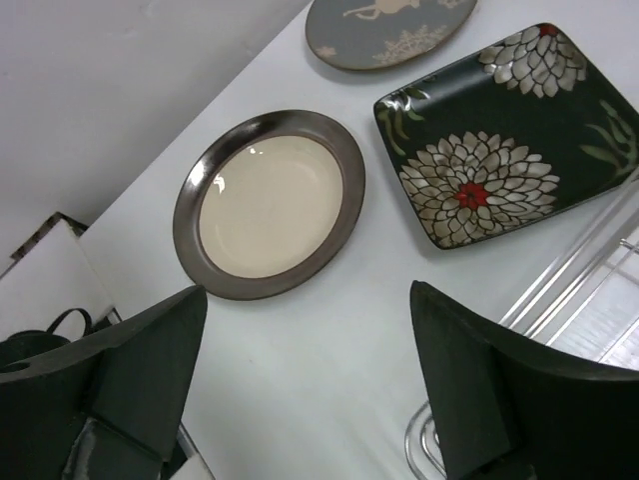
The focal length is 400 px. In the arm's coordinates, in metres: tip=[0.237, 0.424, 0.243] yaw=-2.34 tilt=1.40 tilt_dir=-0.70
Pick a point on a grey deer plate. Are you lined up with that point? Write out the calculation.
Grey deer plate: pixel (351, 34)
Going straight down, the gripper lands at: (405, 384)
Gap right in the image: about -0.015 m
Gap up in the image: about 0.412 m
Image right, in the arm's axes = (cos(yaw), sin(yaw)) = (cos(-2.34), sin(-2.34)) = (-0.696, -0.718)
Image up, in the arm's axes = (-sin(yaw), cos(yaw)) = (0.718, -0.696)
Move = gap right * image right + gap up * image up = -0.015 * (-0.696, -0.718) + 0.412 * (0.718, -0.696) = (0.306, -0.276) m
New position = tip + move = (0.237, 0.424) + (0.306, -0.276) = (0.543, 0.148) m
Length of the move = sqrt(0.306^2 + (-0.276)^2) = 0.412 m
Lined up (within 0.02 m)? 0.412 >= 0.02, so no
